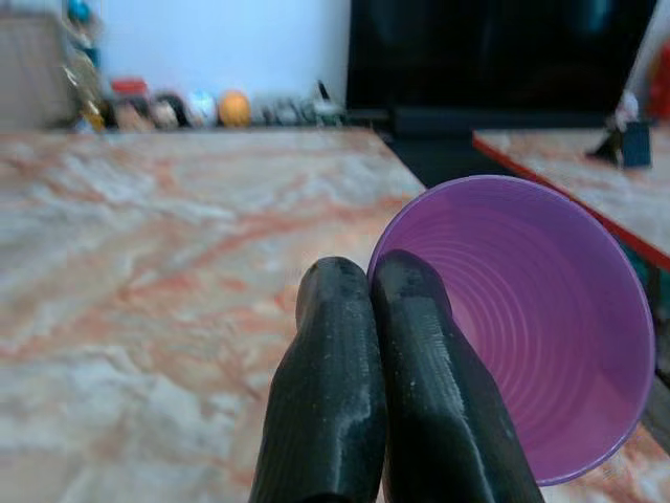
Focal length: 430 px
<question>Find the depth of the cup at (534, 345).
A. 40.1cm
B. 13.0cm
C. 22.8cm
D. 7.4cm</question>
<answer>B</answer>
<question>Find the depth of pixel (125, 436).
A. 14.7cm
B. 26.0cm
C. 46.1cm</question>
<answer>B</answer>
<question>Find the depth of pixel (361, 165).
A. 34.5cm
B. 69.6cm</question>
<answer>B</answer>
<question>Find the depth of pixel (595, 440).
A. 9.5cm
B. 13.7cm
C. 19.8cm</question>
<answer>A</answer>
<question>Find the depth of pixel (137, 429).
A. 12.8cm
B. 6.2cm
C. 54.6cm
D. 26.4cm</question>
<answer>D</answer>
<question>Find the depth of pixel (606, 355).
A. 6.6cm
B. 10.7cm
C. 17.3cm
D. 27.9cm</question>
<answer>B</answer>
